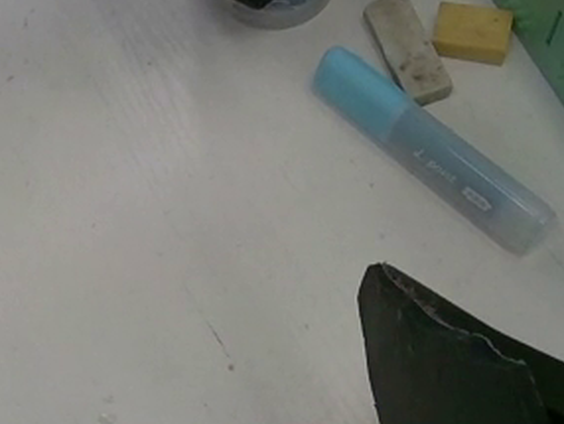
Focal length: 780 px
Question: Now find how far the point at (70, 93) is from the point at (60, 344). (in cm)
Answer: 12.4 cm or so.

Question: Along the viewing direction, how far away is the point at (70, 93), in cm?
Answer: Maybe 37.1 cm.

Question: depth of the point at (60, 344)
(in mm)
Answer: Around 325 mm.

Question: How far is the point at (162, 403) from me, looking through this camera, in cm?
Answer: The depth is 31.3 cm.

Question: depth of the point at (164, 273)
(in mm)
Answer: That's 334 mm.

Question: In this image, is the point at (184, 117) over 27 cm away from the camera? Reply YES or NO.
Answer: YES.

